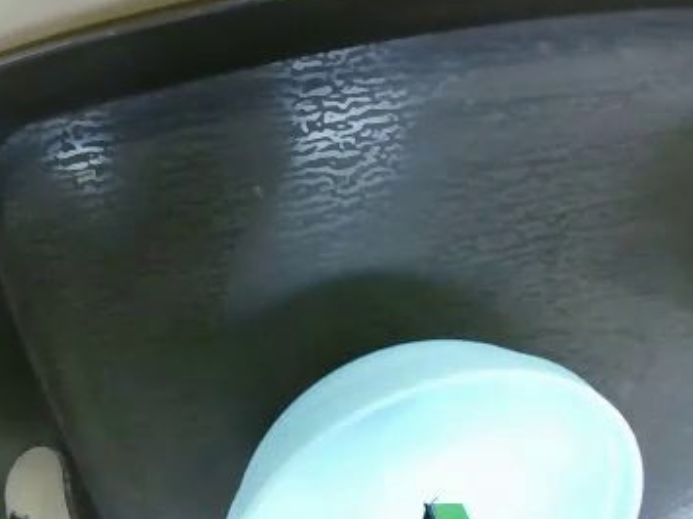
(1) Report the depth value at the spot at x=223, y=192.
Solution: That's 6.9 inches.
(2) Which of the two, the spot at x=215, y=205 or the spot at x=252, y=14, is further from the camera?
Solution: My answer is the spot at x=215, y=205.
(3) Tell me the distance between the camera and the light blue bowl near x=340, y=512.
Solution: About 6.0 inches from the camera.
